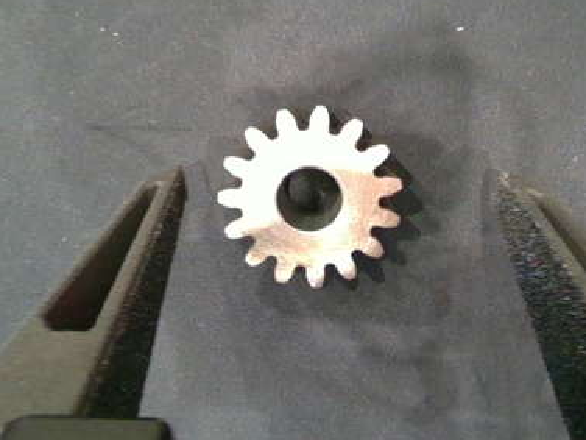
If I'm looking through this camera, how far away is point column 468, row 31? About 0.127 metres.
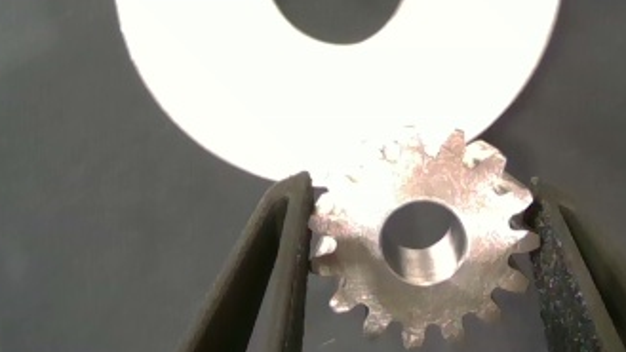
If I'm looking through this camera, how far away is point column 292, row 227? About 0.102 metres.
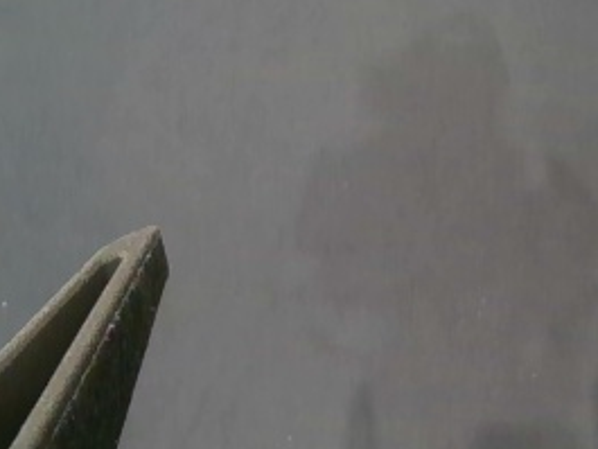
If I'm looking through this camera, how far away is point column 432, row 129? About 0.334 metres.
